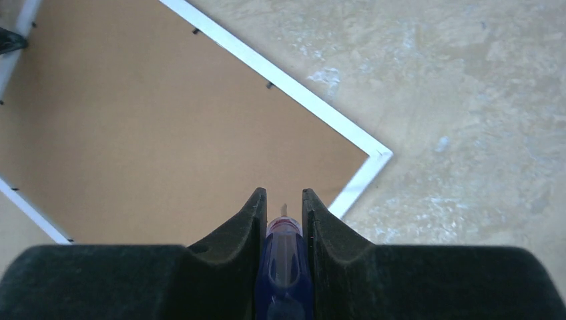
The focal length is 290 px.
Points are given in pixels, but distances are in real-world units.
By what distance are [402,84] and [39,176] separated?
0.458m

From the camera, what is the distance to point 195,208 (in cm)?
32.2

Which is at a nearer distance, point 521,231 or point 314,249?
point 314,249

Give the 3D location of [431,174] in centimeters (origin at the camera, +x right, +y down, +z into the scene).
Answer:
(13.4, 0.9, 26.9)

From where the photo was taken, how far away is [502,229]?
26.1 centimetres

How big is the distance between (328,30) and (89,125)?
295mm

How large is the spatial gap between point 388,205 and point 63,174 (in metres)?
0.396

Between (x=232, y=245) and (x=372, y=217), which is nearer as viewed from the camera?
(x=232, y=245)

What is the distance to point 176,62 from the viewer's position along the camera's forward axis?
30.8 centimetres

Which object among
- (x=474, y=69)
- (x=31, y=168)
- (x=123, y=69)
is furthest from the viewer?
(x=31, y=168)

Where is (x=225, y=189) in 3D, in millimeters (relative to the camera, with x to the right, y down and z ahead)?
(-67, 26, 311)

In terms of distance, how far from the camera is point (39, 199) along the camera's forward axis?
384 millimetres

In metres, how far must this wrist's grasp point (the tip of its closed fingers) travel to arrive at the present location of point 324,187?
0.143

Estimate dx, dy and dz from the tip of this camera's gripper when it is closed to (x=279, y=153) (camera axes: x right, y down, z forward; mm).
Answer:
(-7, -27, 144)

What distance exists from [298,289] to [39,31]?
44.6 cm

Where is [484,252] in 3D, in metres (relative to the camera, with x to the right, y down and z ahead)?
(0.023, 0.010, 0.034)

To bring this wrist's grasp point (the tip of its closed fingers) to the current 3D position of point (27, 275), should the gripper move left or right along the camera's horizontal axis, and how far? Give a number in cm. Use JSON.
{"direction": "left", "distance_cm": 2.8}

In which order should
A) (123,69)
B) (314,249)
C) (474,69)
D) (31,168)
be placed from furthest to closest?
(31,168), (123,69), (474,69), (314,249)

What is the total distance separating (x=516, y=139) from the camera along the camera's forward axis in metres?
0.250

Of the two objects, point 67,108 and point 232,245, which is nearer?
point 232,245

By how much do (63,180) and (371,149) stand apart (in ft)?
1.253

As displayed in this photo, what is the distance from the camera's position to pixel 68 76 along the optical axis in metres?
0.343

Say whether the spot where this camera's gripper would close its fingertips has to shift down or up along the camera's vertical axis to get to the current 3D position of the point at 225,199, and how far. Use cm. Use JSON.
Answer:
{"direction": "down", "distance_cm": 2.2}

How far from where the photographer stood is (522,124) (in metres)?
0.248

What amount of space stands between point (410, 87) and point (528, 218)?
15.7 centimetres

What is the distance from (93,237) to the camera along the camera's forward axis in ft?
1.191

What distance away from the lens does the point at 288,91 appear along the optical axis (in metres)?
0.286
